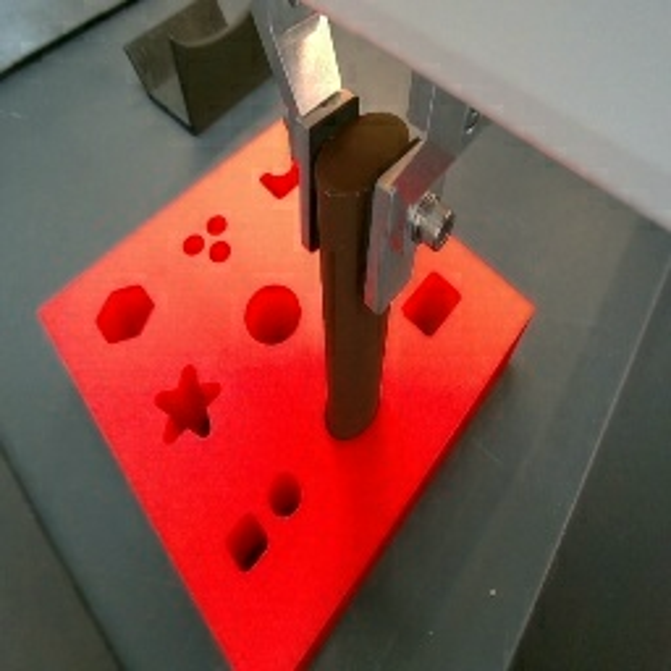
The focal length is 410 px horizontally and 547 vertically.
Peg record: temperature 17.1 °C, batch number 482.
Distance of the peg at (355, 318) from the lens, in mm? 160
Ranking the point at (221, 339) and the point at (216, 604) by distance from the camera, which comes out farther? point at (221, 339)
depth of the red block at (158, 397)
Use mm. 239
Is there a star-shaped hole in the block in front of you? Yes, there is.
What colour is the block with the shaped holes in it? The block with the shaped holes is red.
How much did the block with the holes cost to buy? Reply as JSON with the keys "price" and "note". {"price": null, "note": "The price can't be told from the photo."}
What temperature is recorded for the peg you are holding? 17.1 °C
